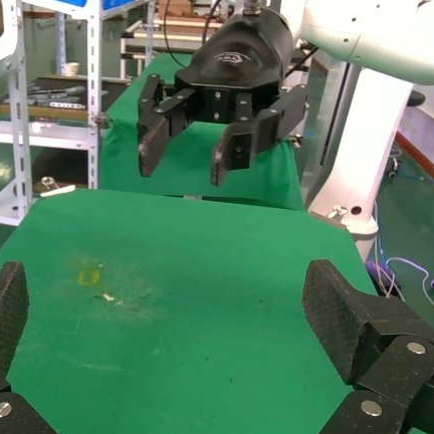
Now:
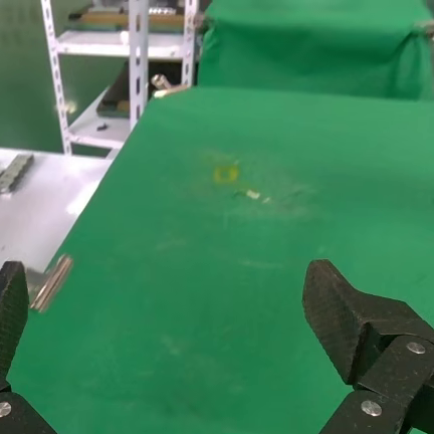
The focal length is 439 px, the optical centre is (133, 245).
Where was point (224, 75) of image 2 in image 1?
[122, 169]
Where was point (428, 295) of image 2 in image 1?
[236, 393]
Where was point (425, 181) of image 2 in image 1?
[257, 283]
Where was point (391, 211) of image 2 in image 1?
[223, 312]
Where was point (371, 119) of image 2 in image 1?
[224, 223]
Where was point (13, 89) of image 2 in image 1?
out of view
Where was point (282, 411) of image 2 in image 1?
out of view
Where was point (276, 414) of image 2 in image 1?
out of view
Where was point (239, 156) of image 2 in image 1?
[104, 259]
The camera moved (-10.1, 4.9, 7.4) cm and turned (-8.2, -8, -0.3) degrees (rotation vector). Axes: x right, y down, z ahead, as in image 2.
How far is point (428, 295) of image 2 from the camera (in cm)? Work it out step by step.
In image 1: (236, 393)
Lens distortion: small
With the camera's turn undone = (236, 393) rotated by (8.2, 8, 0.3) degrees = (297, 331)
Shift in x = 297 - 428 = -131 px
Pixels from centre = 297 - 133 = 164 px
Depth = (focal length * move right - pixels from centre * move ahead) / shift = (439 * (-10.1) - 164 * 7.4) / (-131) = (-4433.9 - 1213.6) / (-131) = -5647.5 / (-131) = 43.1 cm
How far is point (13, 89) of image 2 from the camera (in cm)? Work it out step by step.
In image 1: out of view, so can't triangulate
Depth by eye ≈ 307.8 cm
